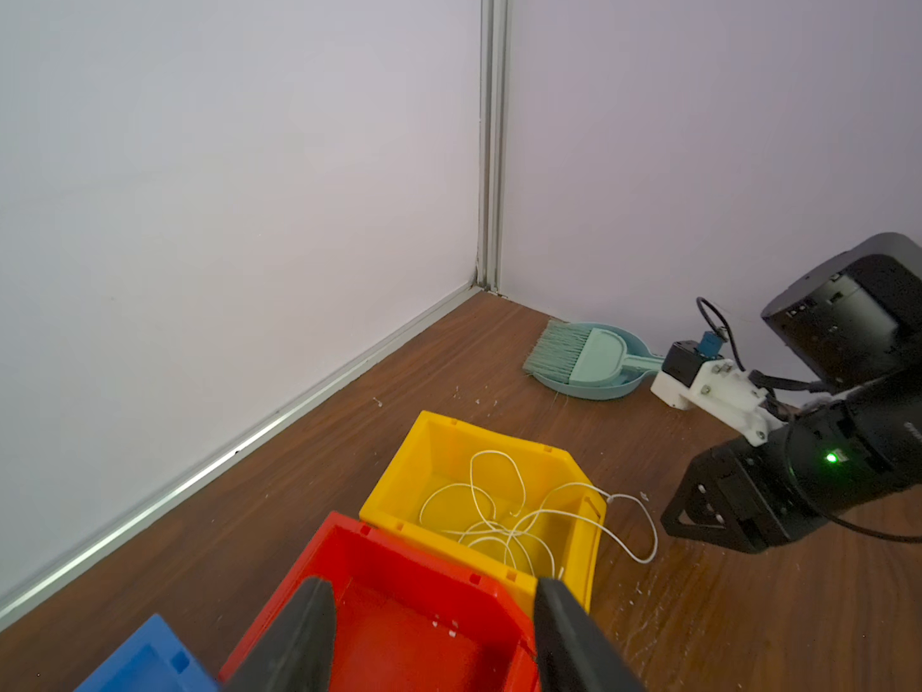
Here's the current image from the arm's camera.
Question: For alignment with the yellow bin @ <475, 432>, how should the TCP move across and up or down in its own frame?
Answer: 4.6 cm to the right and 16.1 cm down.

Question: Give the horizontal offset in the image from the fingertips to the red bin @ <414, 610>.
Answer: 1.0 cm to the left.

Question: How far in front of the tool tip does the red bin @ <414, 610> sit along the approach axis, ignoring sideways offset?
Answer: 15.8 cm.

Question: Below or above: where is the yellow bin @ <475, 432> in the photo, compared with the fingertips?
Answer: Above.

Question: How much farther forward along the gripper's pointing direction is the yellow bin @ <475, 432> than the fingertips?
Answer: 25.9 cm.

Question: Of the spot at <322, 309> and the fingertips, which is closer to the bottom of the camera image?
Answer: The fingertips.

